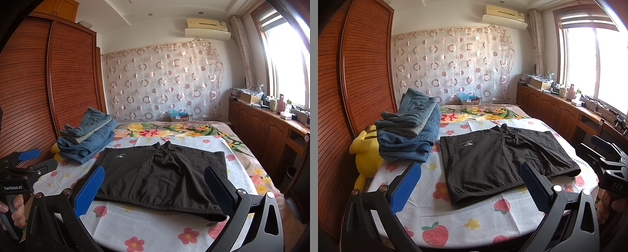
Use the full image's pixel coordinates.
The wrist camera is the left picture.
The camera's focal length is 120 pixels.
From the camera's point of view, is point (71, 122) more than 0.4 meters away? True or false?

True.

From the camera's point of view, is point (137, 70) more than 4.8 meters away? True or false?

False.

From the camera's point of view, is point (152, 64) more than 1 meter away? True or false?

True.

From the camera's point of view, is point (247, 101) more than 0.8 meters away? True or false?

True.

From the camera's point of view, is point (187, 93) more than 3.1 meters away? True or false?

False.

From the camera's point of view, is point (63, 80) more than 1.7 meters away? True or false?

False.

